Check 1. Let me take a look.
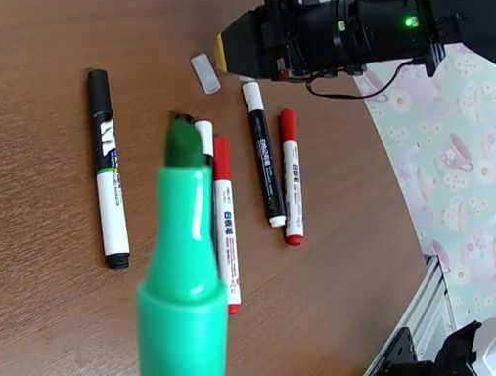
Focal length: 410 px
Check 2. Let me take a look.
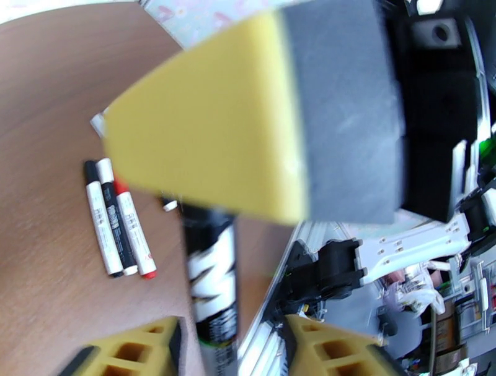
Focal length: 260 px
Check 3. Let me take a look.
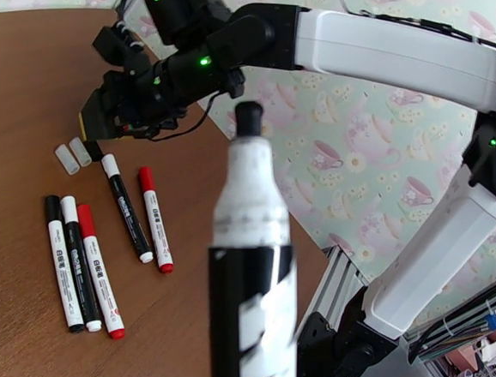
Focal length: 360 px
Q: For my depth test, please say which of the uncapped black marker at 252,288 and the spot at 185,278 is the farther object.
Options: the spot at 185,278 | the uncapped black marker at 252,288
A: the spot at 185,278
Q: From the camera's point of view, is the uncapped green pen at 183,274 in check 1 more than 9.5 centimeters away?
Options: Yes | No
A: No
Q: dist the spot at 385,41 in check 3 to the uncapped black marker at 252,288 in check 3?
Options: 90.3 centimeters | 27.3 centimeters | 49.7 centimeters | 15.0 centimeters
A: 27.3 centimeters
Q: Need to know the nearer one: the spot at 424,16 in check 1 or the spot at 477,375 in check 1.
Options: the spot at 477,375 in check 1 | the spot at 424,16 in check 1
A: the spot at 424,16 in check 1
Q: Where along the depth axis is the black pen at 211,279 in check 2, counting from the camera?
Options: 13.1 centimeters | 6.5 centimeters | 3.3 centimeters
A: 6.5 centimeters
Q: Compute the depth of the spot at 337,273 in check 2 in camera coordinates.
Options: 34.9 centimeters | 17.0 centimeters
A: 34.9 centimeters
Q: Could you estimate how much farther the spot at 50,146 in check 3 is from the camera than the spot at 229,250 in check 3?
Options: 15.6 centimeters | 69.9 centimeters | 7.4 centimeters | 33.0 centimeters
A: 33.0 centimeters
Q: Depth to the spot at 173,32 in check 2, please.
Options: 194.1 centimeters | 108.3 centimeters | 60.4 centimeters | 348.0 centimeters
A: 60.4 centimeters
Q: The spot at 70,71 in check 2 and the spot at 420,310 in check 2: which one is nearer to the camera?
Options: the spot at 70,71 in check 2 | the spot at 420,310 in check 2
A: the spot at 70,71 in check 2
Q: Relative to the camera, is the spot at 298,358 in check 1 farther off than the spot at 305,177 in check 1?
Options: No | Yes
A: No
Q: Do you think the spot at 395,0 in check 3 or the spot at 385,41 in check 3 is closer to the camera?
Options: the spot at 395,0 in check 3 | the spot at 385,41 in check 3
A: the spot at 385,41 in check 3
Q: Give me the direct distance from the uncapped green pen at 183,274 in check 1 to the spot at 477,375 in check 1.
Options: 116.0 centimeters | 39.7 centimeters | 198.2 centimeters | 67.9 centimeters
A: 39.7 centimeters
